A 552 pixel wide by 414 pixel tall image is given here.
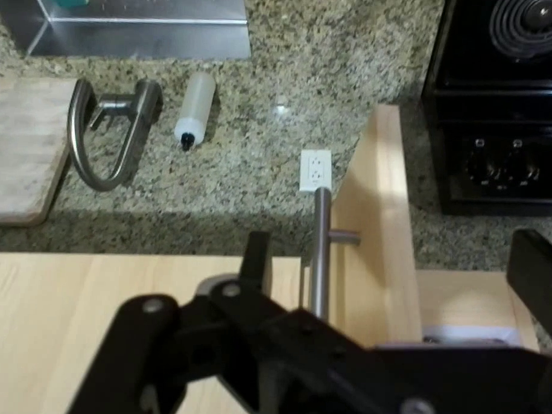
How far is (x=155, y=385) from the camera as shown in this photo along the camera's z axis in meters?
0.089

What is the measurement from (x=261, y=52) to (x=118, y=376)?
0.985 meters

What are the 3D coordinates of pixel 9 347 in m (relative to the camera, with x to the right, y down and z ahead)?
(-0.275, 0.146, 0.483)

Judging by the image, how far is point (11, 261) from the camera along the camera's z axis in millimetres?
550

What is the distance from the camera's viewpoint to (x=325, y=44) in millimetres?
967

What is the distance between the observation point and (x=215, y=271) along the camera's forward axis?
0.514m

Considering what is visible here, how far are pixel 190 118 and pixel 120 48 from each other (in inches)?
11.21

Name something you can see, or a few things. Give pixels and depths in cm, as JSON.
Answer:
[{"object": "tabletop", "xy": [337, 40], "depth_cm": 95.6}]

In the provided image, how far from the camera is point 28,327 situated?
49.5 centimetres

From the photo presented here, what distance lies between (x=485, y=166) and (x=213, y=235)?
0.557 meters

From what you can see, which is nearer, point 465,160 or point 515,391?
point 515,391

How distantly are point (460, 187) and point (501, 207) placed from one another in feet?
0.277

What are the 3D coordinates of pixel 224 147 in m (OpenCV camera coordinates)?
(-0.118, -0.138, 1.039)

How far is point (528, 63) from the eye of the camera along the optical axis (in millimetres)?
891

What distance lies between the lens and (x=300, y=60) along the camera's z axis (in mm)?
1004

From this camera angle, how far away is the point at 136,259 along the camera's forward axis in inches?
21.04

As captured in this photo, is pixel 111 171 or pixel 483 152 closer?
pixel 483 152

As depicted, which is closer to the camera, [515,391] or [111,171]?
[515,391]
